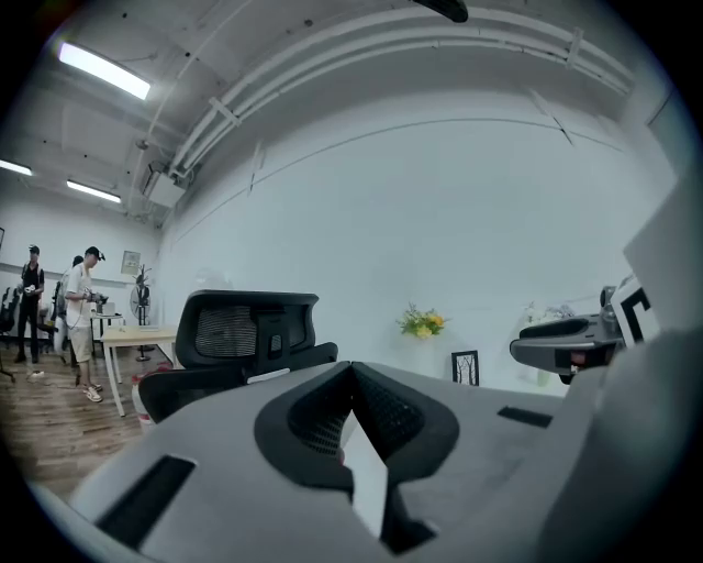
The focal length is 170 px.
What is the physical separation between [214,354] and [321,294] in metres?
0.613

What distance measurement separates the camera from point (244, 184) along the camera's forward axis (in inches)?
52.91

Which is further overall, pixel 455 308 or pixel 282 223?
pixel 282 223

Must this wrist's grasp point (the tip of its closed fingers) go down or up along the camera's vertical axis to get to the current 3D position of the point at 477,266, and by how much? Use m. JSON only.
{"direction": "up", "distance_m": 0.111}

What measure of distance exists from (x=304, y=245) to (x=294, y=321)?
63.2cm

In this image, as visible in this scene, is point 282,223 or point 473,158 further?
point 282,223

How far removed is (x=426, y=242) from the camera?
690 millimetres

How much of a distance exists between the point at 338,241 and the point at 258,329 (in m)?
0.669

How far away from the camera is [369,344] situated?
0.728 meters

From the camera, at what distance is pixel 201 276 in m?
1.005

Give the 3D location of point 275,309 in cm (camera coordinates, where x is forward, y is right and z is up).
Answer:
(30.2, -14.5, -5.6)

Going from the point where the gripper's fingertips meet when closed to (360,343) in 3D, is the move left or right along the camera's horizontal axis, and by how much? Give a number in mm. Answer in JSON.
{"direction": "right", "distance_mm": 41}

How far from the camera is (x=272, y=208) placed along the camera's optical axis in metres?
1.107

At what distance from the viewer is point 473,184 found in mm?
626

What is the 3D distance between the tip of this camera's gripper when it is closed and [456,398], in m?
0.066

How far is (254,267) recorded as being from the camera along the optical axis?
1098mm

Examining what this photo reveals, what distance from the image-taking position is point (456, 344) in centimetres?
59.2

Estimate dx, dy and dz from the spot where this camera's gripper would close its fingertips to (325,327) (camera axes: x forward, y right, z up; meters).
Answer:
(0.713, -0.133, -0.185)

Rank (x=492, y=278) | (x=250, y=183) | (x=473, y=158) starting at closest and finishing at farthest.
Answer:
(x=492, y=278)
(x=473, y=158)
(x=250, y=183)

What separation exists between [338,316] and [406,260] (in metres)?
0.417

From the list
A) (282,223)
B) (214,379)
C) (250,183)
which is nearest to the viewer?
(214,379)

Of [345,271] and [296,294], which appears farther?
[345,271]

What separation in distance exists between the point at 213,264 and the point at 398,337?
1.758 m

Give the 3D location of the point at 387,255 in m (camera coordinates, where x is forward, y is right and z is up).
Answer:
(0.751, 0.170, 0.114)

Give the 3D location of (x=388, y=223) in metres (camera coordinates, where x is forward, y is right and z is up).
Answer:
(0.766, 0.183, 0.273)

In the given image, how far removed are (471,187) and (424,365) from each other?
2.707 feet

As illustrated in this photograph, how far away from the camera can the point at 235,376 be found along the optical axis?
0.253 m
